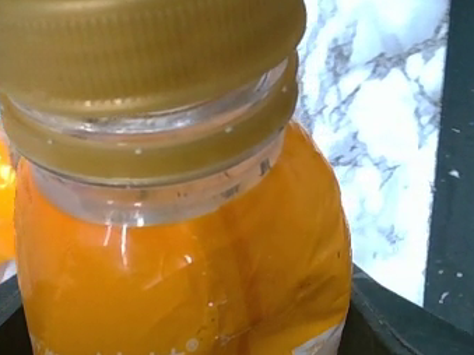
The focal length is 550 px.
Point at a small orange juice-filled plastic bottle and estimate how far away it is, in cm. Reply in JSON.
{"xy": [183, 241], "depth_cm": 7.0}
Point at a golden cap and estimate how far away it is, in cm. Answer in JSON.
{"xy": [147, 7], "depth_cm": 5.2}
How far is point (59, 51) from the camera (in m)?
0.05
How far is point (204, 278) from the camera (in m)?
0.07
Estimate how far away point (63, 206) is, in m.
0.07
